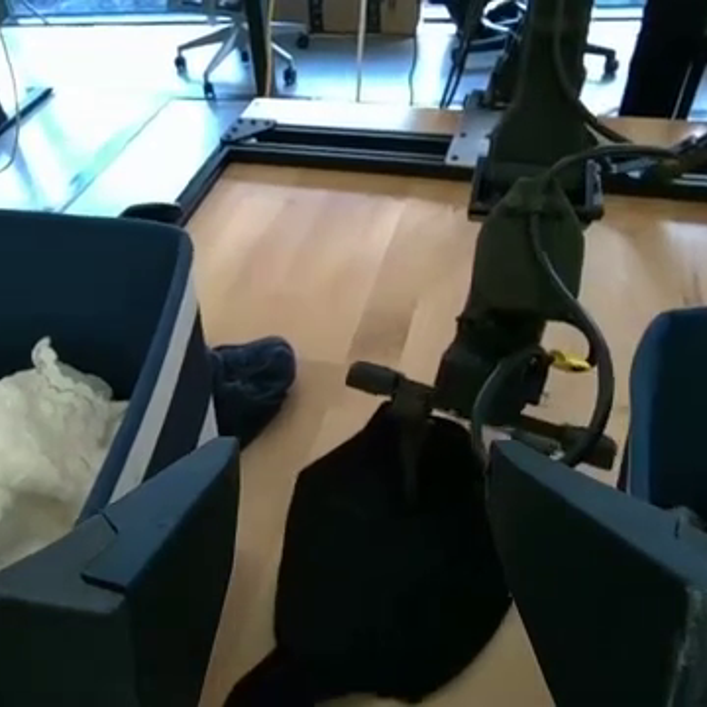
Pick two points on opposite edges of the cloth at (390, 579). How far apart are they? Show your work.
Physical span ≈ 15.4 cm
Endpoints: (285, 546), (504, 615)
Span in the image = √((504 - 285)² + (615 - 546)²) = 230 px
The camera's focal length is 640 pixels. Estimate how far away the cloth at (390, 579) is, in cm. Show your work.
Distance = focal length · physical span / span in the image = 640 · 15.4 / 230 = 42.9 cm
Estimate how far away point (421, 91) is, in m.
2.862
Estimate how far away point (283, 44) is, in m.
3.336
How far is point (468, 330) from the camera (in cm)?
40.6
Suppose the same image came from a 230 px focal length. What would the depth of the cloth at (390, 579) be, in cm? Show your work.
Distance = focal length · physical span / span in the image = 230 · 15.4 / 230 = 15.4 cm
